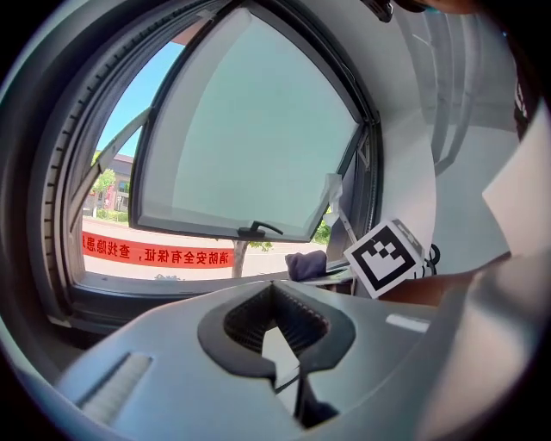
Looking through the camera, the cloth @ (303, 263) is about 0.233 m away.
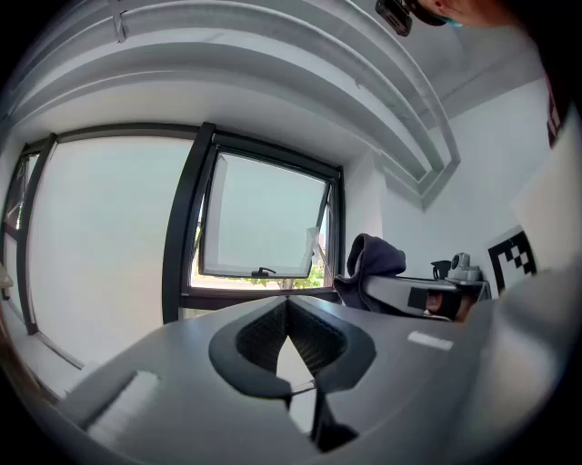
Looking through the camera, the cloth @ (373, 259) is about 0.152 m away.
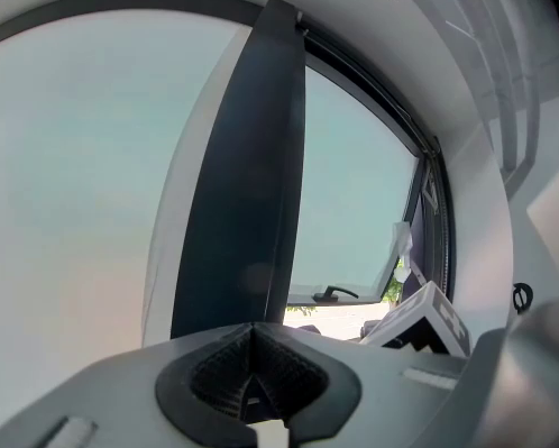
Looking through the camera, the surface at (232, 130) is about 0.142 m away.
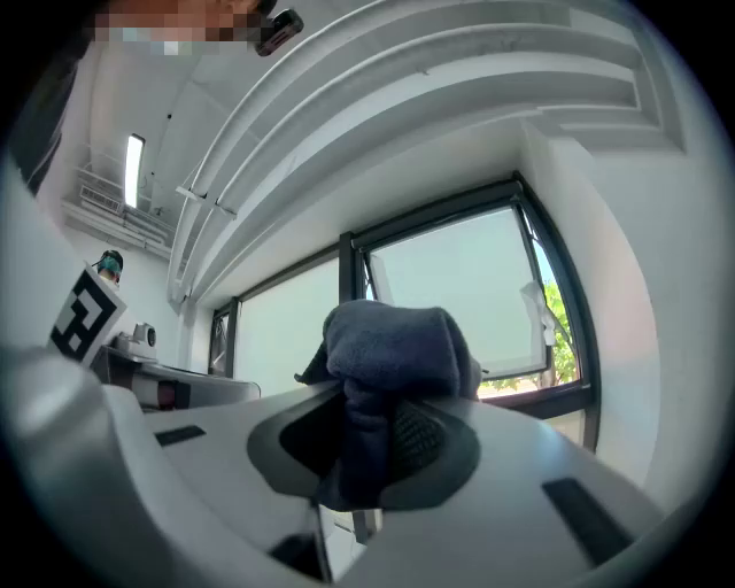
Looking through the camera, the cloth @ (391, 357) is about 0.081 m away.
